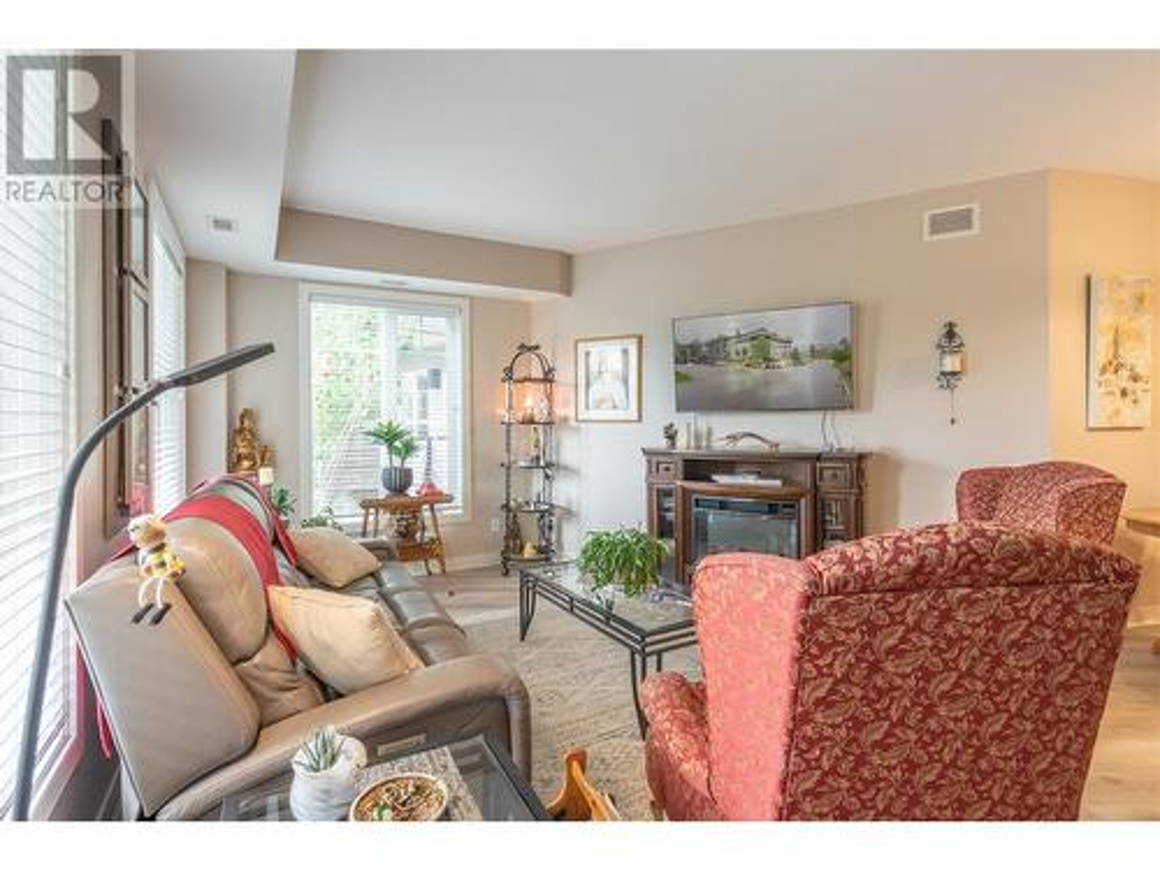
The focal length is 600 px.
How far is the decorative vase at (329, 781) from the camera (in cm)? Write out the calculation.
Opposite edges: (328, 728), (328, 821)
Real size: about 16.9 cm
Size in pixels = 821 - 728 = 93 px
Depth = focal length * real size / size in pixels = 600 * 16.9 / 93 = 109.0 cm
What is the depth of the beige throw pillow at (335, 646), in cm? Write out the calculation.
Opposite edges: (269, 588), (420, 666)
Real size: about 43.8 cm
Size in pixels = sqrt((420 - 269)^2 + (666 - 588)^2) = 170 px
Depth = focal length * real size / size in pixels = 600 * 43.8 / 170 = 154.6 cm
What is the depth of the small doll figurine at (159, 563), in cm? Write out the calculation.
Opposite edges: (153, 513), (158, 624)
Real size: about 19.4 cm
Size in pixels = sqrt((158 - 153)^2 + (624 - 513)^2) = 111 px
Depth = focal length * real size / size in pixels = 600 * 19.4 / 111 = 104.9 cm
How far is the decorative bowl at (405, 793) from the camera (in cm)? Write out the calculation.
Opposite edges: (355, 799), (449, 799)
Real size: about 17.3 cm
Size in pixels = 449 - 355 = 94 px
Depth = focal length * real size / size in pixels = 600 * 17.3 / 94 = 110.4 cm
